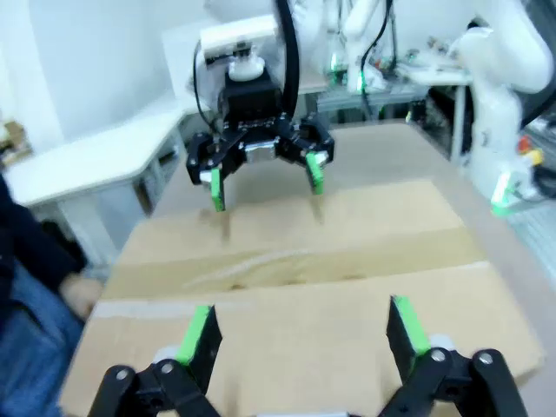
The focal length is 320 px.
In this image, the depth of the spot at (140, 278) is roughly 279 millimetres.
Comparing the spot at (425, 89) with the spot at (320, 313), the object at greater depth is the spot at (425, 89).
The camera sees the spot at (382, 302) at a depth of 213 millimetres.
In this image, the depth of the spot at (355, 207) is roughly 313 millimetres.
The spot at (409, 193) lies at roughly 314 millimetres from the camera.
